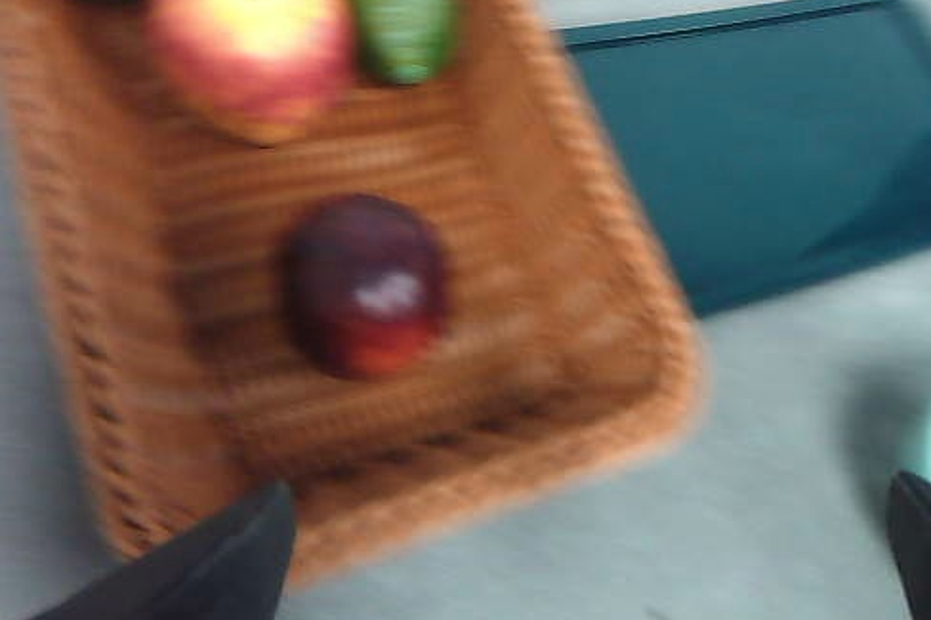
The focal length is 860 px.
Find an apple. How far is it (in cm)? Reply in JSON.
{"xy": [250, 29], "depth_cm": 30.3}
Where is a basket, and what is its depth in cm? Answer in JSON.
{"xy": [561, 376], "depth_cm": 35.3}
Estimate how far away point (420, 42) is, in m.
0.351
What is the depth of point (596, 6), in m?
0.458
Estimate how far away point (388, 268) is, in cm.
28.7
